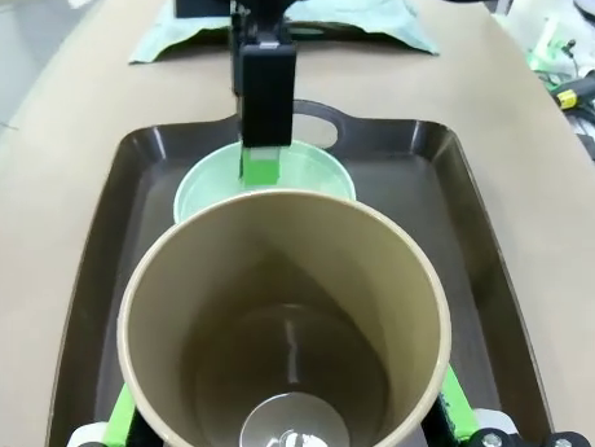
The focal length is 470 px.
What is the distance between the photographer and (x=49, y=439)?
21.9 centimetres

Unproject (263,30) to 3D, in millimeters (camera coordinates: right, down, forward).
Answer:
(-19, -103, 238)

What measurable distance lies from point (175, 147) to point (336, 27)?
9.73 inches

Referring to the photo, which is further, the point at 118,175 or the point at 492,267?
the point at 118,175

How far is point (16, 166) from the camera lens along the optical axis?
0.40 m

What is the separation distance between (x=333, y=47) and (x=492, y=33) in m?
0.23

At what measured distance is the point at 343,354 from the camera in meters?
0.18

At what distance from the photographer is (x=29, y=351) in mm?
282

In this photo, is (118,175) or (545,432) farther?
(118,175)

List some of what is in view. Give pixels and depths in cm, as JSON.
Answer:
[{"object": "cup", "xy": [287, 345], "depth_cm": 18.5}]

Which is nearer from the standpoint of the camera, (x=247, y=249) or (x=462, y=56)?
(x=247, y=249)

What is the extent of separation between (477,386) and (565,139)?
0.30m

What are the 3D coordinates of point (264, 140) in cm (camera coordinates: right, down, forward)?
(-1.8, -4.5, 25.4)

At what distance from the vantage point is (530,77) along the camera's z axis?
0.50 meters

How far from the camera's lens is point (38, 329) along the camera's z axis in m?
0.29

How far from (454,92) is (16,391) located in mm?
486

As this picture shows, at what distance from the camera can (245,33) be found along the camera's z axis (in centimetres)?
24.3

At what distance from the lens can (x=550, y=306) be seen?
0.998ft
